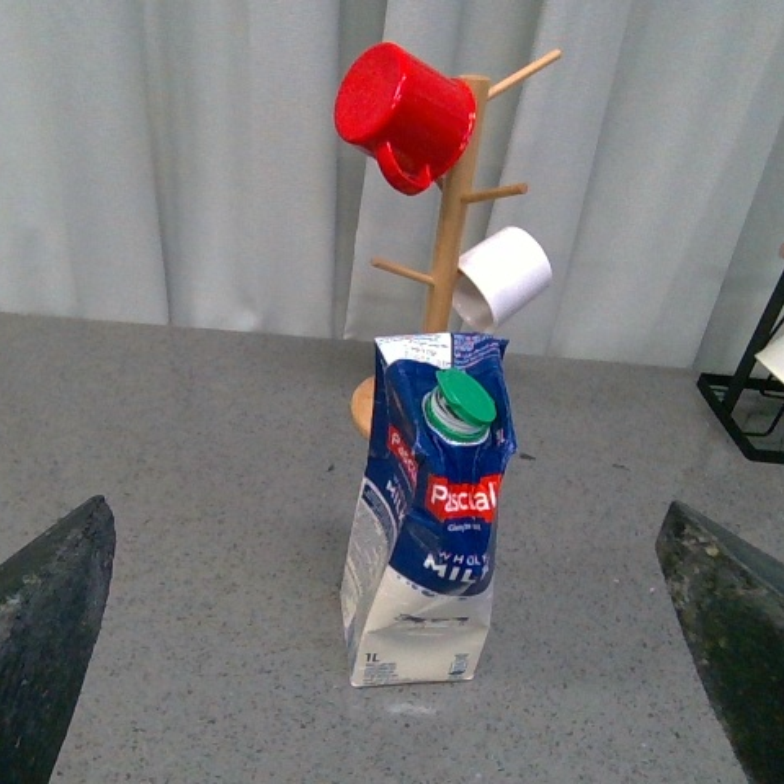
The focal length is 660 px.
Measure how far the red mug at [407, 113] is from the gripper's fingertips. (Unit: cm) Round it. Leave out the unit.
37
